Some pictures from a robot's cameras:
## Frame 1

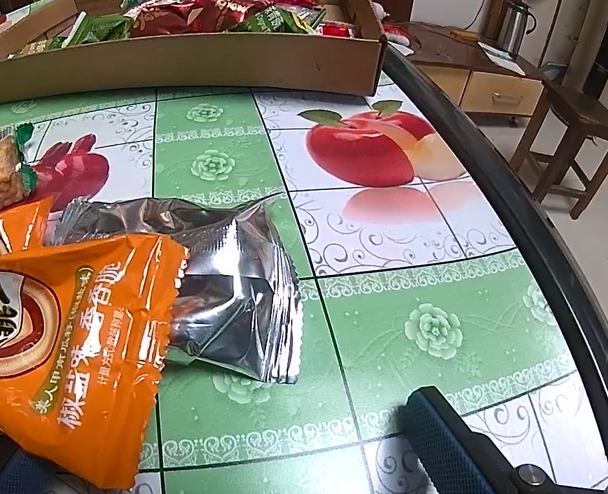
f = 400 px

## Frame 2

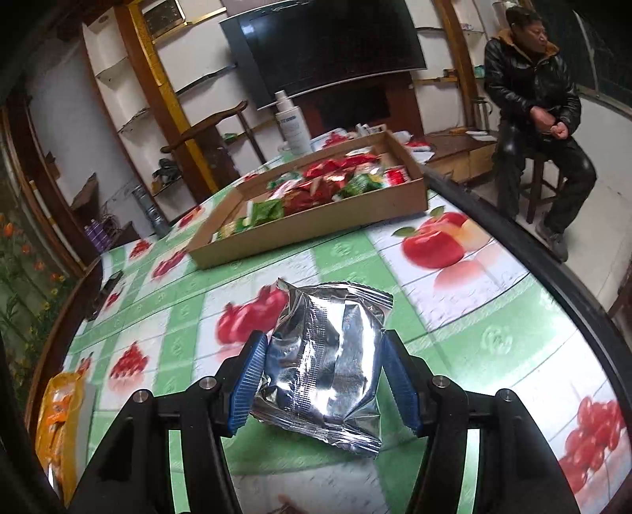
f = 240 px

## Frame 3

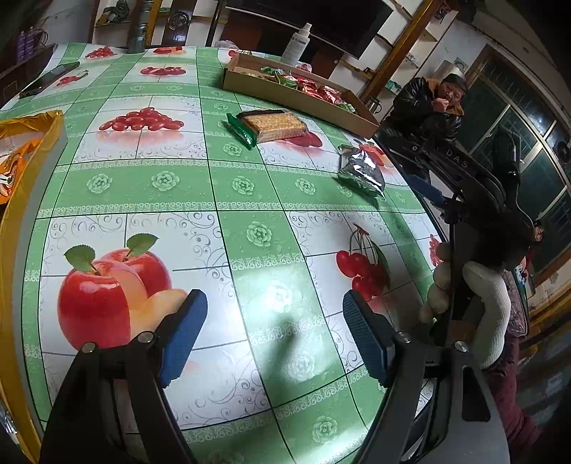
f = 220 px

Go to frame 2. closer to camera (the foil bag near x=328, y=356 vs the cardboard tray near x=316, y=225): the foil bag
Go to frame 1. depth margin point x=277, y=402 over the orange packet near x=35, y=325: 0.027 m
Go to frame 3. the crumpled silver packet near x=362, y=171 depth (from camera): 0.250 m
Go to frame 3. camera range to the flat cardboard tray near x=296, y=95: 0.308 m
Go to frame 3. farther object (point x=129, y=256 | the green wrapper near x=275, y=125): the green wrapper near x=275, y=125
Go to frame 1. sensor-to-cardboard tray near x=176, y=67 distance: 0.209 m
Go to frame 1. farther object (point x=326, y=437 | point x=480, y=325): point x=480, y=325
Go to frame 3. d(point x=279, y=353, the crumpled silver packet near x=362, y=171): 0.224 m
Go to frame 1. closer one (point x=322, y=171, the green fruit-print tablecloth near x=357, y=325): the green fruit-print tablecloth near x=357, y=325
